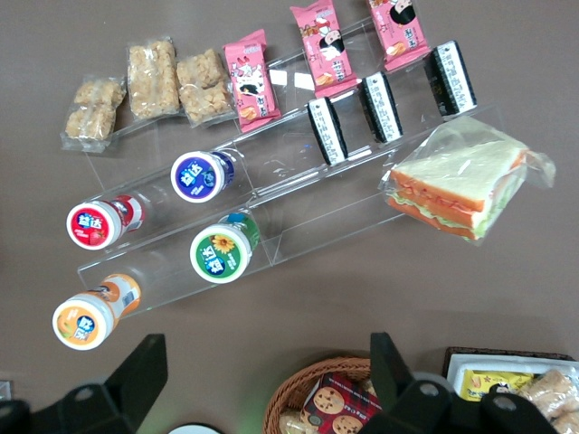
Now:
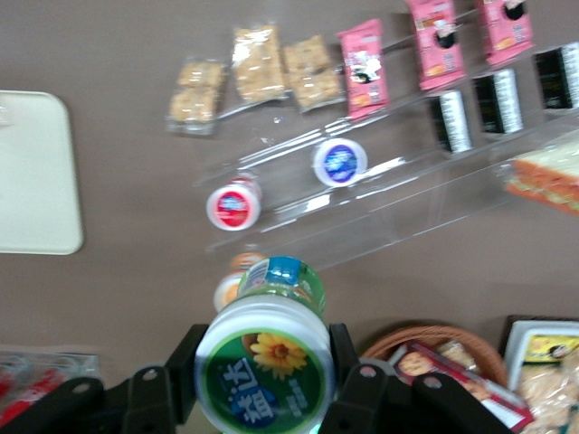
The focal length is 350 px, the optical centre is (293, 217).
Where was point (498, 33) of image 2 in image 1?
[390, 38]
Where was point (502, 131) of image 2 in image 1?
[383, 140]
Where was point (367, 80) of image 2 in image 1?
[254, 92]
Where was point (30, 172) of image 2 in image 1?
out of view
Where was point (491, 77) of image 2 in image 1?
[364, 81]
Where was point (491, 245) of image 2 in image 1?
[420, 268]
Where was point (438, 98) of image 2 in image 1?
[308, 105]
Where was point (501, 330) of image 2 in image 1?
[442, 364]
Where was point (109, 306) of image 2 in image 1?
[23, 329]
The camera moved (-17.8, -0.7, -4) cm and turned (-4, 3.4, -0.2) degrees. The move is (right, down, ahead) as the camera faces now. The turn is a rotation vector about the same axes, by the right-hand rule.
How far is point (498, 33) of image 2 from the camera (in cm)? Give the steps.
Match in image 1: (390, 38)
Lens distortion: small
Corrected for the turn = (390, 38) rotated by (4, -3.4, 0.2) degrees = (372, 9)
Disparity in x = 372 - 498 = -126 px
Pixels from centre = 372 - 293 = 79 px
Depth = (focal length · move right - pixels from centre · move ahead) / disparity = (350 · (-17.8) - 79 · (-4)) / (-126) = (-6230 - (-316)) / (-126) = -5914 / (-126) = 46.9 cm
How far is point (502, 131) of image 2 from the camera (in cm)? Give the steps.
Match in image 1: (383, 140)
Lens distortion: small
Corrected for the turn = (383, 140) rotated by (4, -3.4, 0.2) degrees = (363, 115)
Disparity in x = 363 - 502 = -139 px
Pixels from centre = 363 - 293 = 70 px
Depth = (focal length · move right - pixels from centre · move ahead) / disparity = (350 · (-17.8) - 70 · (-4)) / (-139) = (-6230 - (-280)) / (-139) = -5950 / (-139) = 42.8 cm
